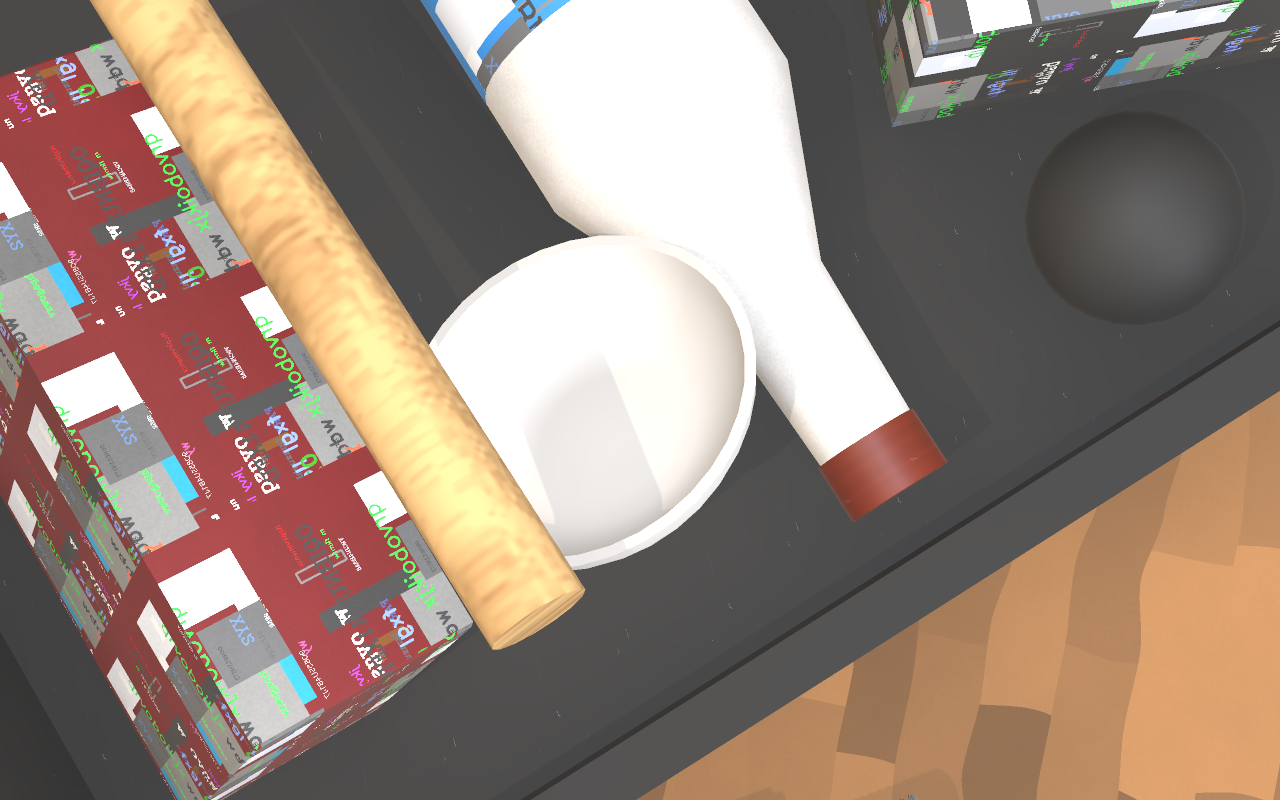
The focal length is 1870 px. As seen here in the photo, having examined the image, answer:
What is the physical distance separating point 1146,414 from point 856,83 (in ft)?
0.477

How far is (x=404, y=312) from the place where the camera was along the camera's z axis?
1.452 ft

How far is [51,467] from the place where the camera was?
0.458 meters

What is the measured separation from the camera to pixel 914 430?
1.615 ft

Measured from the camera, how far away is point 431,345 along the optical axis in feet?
1.646

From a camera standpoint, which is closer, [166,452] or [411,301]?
[166,452]

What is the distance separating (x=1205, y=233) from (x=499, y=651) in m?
0.225

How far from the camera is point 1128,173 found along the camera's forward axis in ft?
1.621

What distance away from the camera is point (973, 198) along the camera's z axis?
1.811ft

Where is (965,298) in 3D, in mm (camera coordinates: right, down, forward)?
(95, -30, 547)

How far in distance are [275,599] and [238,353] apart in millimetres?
62

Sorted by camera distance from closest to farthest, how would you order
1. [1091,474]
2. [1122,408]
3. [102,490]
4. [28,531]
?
[102,490] < [1091,474] < [28,531] < [1122,408]

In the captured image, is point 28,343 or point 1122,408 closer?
point 28,343

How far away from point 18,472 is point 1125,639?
30.8 centimetres

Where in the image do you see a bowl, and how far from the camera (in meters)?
(607,386), 0.505 meters

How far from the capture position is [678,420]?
1.614 feet

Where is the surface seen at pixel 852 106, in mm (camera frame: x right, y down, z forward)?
(63, -87, 556)

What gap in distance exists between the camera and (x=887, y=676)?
0.534 metres
